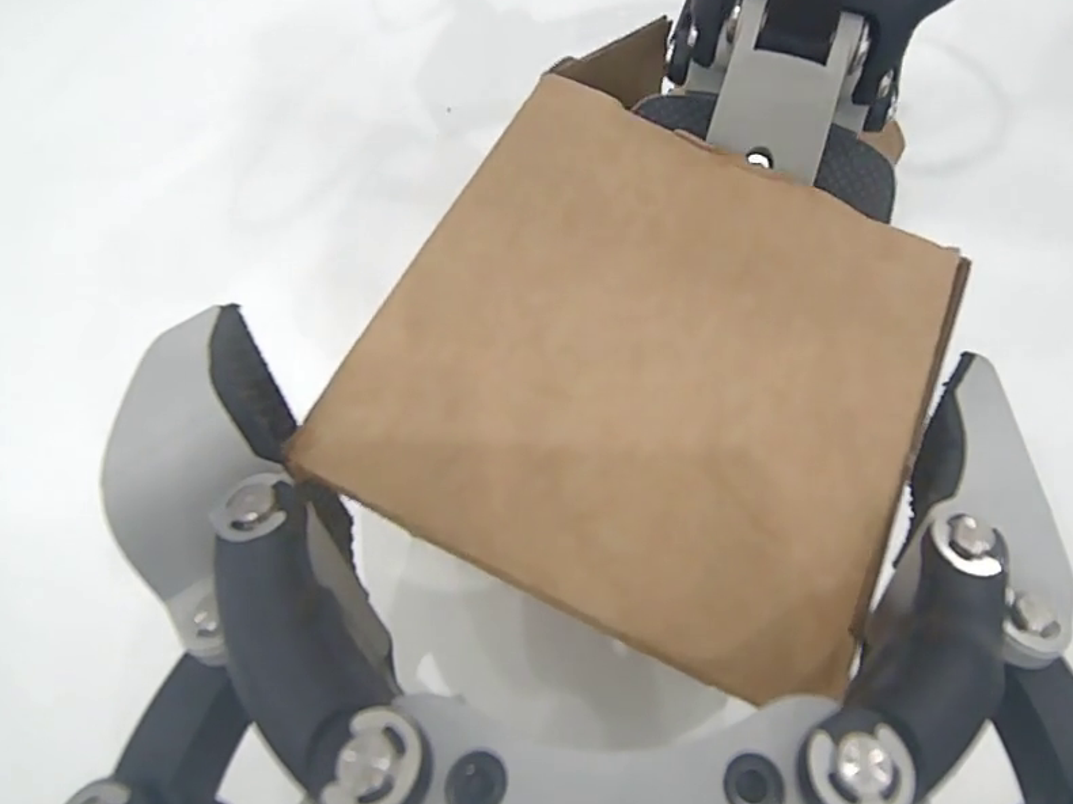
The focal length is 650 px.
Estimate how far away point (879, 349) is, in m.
0.101
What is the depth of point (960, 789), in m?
0.146
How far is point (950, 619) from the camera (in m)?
0.074
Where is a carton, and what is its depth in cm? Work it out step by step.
Location: (637, 413)
Edges: (438, 225), (907, 473)
Span in the image = √((907 - 438)² + (473 - 225)²) = 531 px
Physical span ≈ 8.0 cm
Distance from the camera = focal length × physical span / span in the image = 650 × 8.0 / 531 = 9.8 cm
